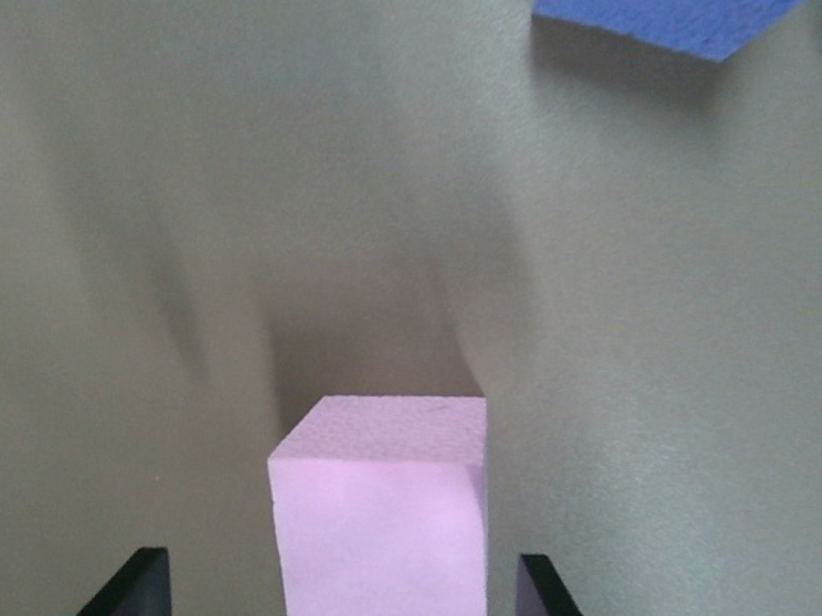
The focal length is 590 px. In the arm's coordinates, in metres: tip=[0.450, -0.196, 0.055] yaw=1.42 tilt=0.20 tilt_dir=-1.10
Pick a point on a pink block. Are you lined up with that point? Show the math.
Pink block: at (380, 551)
Where the gripper would land: (347, 574)
Gap right in the image ≈ 0.010 m
Gap up in the image ≈ 0.009 m
Image right, in the arm's axes = (cos(yaw), sin(yaw)) = (cos(1.42), sin(1.42)) = (0.150, 0.989)
Image up, in the arm's axes = (-sin(yaw), cos(yaw)) = (-0.989, 0.150)
Move = gap right * image right + gap up * image up = 0.010 * (0.150, 0.989) + 0.009 * (-0.989, 0.150) = (-0.007, 0.011) m
Target = tip + move = (0.450, -0.196) + (-0.007, 0.011) = (0.443, -0.185) m
Length of the move = sqrt((-0.007)^2 + 0.011^2) = 0.013 m
Lined up (within 0.02 m)? 0.013 < 0.02, so yes
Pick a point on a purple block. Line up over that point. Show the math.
Purple block: at (667, 14)
Where the gripper would land: (347, 574)
Gap right in the image ≈ 0.084 m
Gap up in the image ≈ 0.151 m
Image right, in the arm's axes = (cos(yaw), sin(yaw)) = (cos(1.42), sin(1.42)) = (0.150, 0.989)
Image up, in the arm's axes = (-sin(yaw), cos(yaw)) = (-0.989, 0.150)
Move = gap right * image right + gap up * image up = 0.084 * (0.150, 0.989) + 0.151 * (-0.989, 0.150) = (-0.137, 0.106) m
Target = tip + move = (0.450, -0.196) + (-0.137, 0.106) = (0.313, -0.090) m
Length of the move = sqrt((-0.137)^2 + 0.106^2) = 0.173 m
Already lined up (within 0.02 m)? 0.173 >= 0.02, so no
